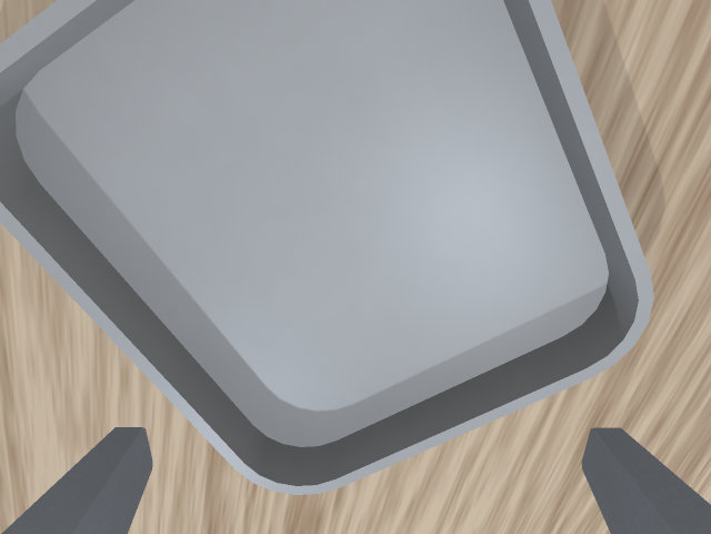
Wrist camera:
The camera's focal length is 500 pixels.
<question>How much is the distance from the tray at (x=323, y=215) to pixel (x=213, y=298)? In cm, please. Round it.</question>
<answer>6 cm</answer>
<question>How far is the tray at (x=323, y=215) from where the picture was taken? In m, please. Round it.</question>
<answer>0.21 m</answer>
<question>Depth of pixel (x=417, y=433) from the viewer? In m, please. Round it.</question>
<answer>0.23 m</answer>
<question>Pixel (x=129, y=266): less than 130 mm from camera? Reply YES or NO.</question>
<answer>NO</answer>
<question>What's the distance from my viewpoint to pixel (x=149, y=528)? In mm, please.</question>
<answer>290 mm</answer>
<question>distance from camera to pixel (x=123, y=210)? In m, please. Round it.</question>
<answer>0.20 m</answer>
